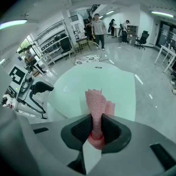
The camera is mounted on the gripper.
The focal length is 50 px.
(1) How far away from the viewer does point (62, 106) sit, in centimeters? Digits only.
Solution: 17.2
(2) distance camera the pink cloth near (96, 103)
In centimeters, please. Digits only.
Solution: 9.9
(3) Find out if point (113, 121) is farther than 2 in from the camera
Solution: Yes.
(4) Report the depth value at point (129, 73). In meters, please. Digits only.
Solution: 0.167
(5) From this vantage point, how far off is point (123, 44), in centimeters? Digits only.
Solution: 213.8
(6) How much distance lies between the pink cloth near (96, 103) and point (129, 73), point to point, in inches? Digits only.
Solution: 7.5
